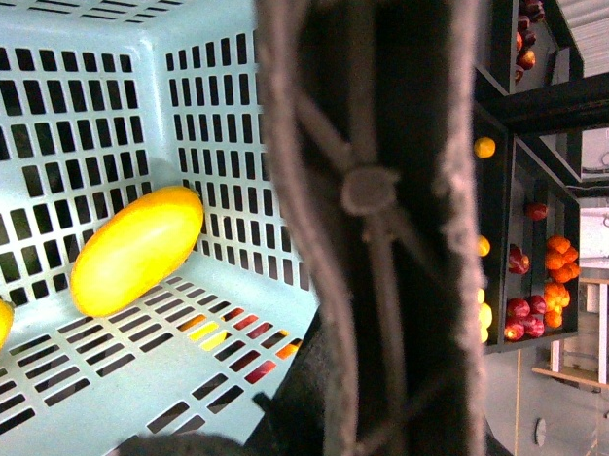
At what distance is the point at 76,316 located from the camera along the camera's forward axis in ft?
0.970

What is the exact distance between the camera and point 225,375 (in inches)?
9.63

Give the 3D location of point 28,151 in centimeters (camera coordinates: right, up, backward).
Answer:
(-18.4, 5.1, -25.8)

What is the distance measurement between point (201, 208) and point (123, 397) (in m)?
0.146

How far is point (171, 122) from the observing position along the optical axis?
1.022 ft

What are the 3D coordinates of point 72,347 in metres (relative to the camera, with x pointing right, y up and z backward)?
(-0.161, -0.083, -0.268)

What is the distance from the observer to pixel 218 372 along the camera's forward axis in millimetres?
246

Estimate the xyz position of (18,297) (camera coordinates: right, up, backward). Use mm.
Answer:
(-200, -48, -269)

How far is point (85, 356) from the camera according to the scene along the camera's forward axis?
10.31 inches

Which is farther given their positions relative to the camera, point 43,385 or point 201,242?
point 201,242

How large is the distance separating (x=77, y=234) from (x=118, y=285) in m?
0.051

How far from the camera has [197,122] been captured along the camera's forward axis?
0.980ft

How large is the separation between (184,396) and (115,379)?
0.050 m

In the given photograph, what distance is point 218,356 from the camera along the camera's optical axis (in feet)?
0.859

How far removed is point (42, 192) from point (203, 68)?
0.142 meters

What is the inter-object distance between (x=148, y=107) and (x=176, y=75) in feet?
0.115

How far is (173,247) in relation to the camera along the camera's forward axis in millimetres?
297

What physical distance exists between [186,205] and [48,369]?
5.61 inches

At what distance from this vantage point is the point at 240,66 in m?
0.259
